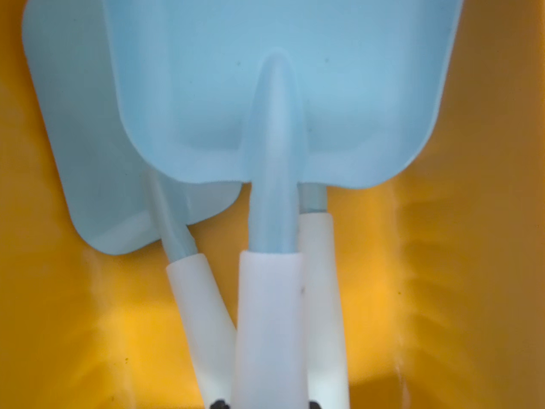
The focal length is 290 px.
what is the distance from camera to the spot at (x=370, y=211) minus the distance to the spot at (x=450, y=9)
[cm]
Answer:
The spot at (x=370, y=211) is farther by 4.2 centimeters.
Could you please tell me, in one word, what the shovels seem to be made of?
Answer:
Plastic
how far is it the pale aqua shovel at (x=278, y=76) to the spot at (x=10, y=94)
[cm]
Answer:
Just about 9.4 centimeters.
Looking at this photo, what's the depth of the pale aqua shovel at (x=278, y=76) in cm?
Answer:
Looks like 8.7 centimeters.
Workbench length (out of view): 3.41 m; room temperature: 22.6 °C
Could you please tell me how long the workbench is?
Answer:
The workbench is 3.41 m long.
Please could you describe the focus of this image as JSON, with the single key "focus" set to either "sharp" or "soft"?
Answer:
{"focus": "soft"}
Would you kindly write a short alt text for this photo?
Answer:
Light blue toy shovels with white handles lie in a yellow-orange container.
